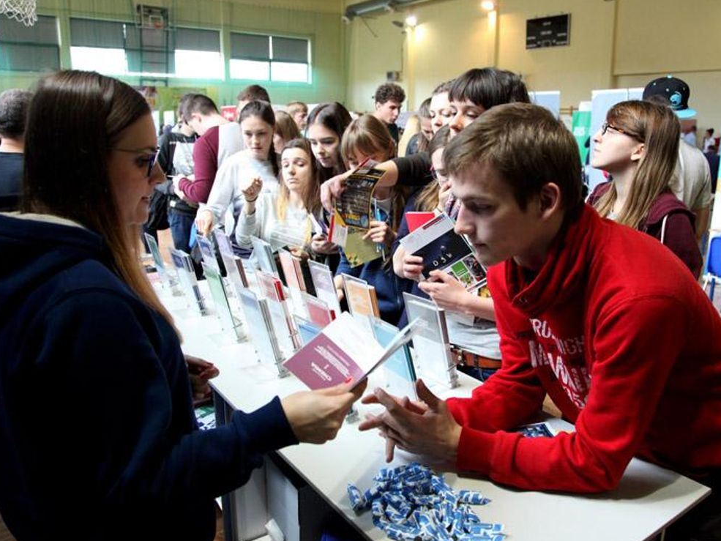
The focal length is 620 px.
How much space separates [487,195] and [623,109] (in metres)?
1.17

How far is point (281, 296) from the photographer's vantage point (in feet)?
5.94

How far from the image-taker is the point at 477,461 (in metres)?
1.17

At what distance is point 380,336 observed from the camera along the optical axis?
1.53 meters

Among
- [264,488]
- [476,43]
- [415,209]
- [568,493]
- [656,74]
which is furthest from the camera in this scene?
[476,43]

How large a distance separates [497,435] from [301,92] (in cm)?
1517

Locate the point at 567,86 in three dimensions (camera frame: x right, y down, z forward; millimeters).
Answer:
(3691, -3288, 11093)

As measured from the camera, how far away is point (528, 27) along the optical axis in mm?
11506

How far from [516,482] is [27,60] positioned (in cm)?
1364

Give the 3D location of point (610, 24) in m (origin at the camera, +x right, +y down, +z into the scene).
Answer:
(4.11, -4.05, 10.26)

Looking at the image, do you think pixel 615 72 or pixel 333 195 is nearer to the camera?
pixel 333 195

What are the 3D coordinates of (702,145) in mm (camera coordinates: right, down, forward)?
(5054, -1851, 9217)

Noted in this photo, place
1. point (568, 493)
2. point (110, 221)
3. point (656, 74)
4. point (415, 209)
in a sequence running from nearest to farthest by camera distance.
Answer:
point (110, 221) < point (568, 493) < point (415, 209) < point (656, 74)

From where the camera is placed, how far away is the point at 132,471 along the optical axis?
0.82 metres

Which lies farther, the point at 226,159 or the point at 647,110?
the point at 226,159

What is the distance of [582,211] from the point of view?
43.0 inches

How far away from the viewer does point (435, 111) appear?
111 inches

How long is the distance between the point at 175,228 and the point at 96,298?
10.8 ft

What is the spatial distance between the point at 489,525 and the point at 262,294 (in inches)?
45.9

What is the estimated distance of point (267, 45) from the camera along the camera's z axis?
48.8 feet

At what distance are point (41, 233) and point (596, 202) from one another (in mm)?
1879

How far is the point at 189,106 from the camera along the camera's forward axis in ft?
13.6

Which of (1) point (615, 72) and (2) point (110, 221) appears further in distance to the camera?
(1) point (615, 72)
